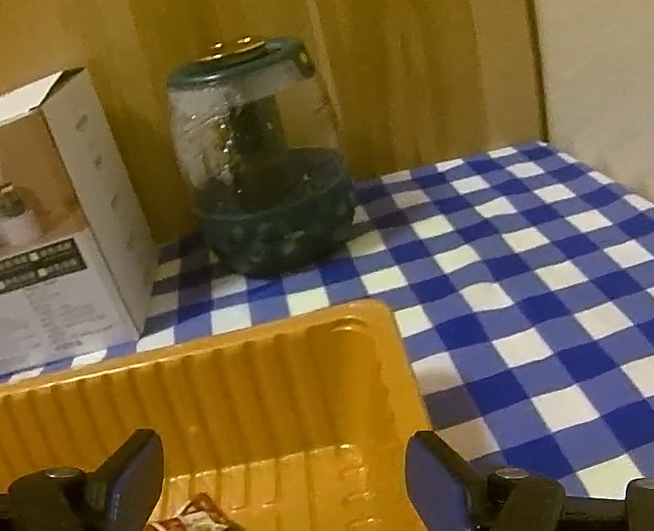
Prompt: What depth does the camera see the point at (201, 416) at? Measure in meters.
Response: 0.312

Prompt: Distance from camera to the point at (346, 200): does it exceed 0.23 meters? Reply YES or NO.
Response: YES

Prompt: Which is the more faraway one, the point at (87, 287) or the point at (202, 439)?
Response: point at (87, 287)

Prompt: How far away from the viewer does the point at (348, 512) sit? Measure in meters.
Response: 0.281

Prompt: How far away does the point at (254, 322) sit from the point where this was shot? Measure in meters.
Response: 0.437

Prompt: Where along the depth axis is the point at (624, 148), counting from the camera? Measure in meters.
Response: 0.486

